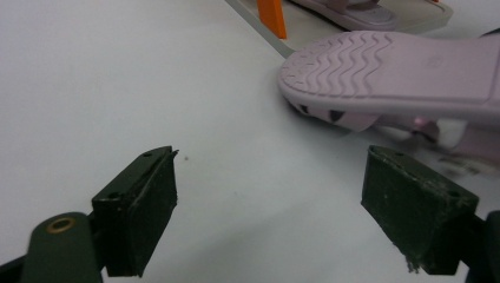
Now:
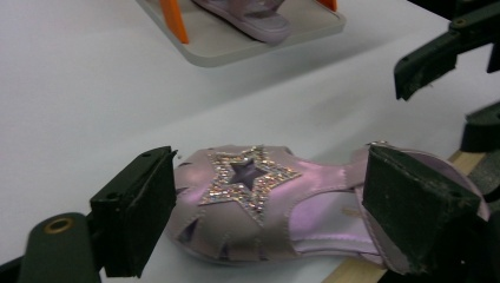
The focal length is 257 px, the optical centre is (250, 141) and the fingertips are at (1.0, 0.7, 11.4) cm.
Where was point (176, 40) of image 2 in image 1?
[271, 35]
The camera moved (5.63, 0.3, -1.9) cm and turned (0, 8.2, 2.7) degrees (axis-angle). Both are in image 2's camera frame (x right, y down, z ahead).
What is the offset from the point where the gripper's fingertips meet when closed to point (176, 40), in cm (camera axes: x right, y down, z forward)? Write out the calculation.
Same point in image 1: (271, 35)
Lens distortion: small
Without the rotation = (271, 35) rotated by (0, -8.2, -2.7) degrees = (229, 35)
Shift in x = 229 - 176 = 53 px
Pixels from centre = 229 - 250 = -21 px
Depth = (focal length · move right - pixels from centre · move ahead) / shift = (257 · 5.63 - (-21) · (-1.9)) / 53 = (1446.91 - 39.9) / 53 = 1407.01 / 53 = 26.5 cm
Right of the camera = (x - centre x) · depth / focal length = (176 - 250) · 26.5 / 257 = -7.6 cm
Down from the camera = (y - centre y) · depth / focal length = (40 - 141) · 26.5 / 257 = -10.4 cm
Offset = (right, down, depth) - fingertips = (-7.6, -10.4, 26.5) - (1.0, 0.7, 11.4) = (-8.6, -11.1, 15.1) cm
Would the fingertips close on that exact spot? no
